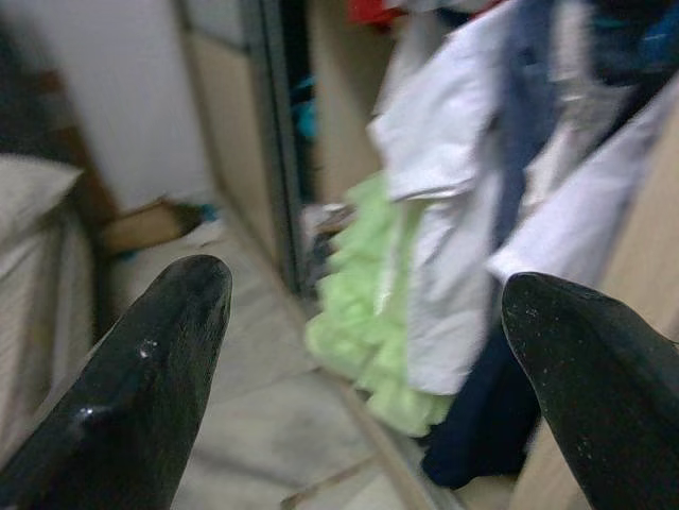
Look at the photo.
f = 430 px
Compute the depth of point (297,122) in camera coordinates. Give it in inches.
Roughly 40.2 in.
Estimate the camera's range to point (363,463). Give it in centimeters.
92.7 cm.
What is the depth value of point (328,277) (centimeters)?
It's 83.9 cm away.
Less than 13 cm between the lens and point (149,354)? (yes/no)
yes
